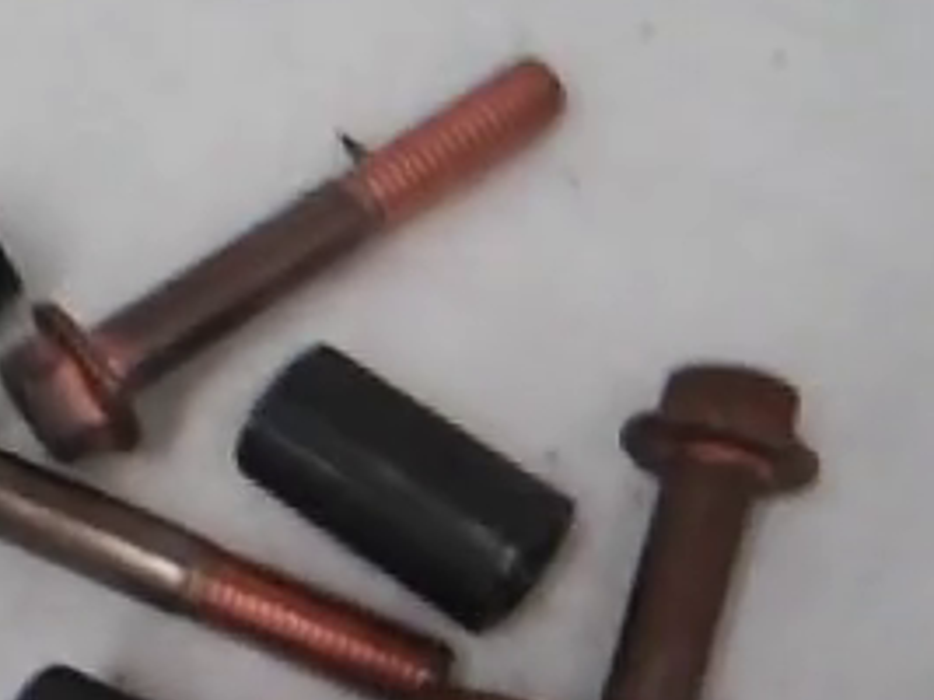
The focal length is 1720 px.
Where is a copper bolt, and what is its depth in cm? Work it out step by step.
Pixel: (75, 376)
Endpoints: (22, 409), (489, 170)
Size in the image = √((489 − 22)² + (409 − 170)²) = 525 px
Real size ≈ 6.2 cm
Depth = focal length × real size ÷ size in the image = 1720 × 6.2 ÷ 525 = 20.3 cm
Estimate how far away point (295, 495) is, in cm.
18.2
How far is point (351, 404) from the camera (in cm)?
18.1
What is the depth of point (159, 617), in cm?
19.1
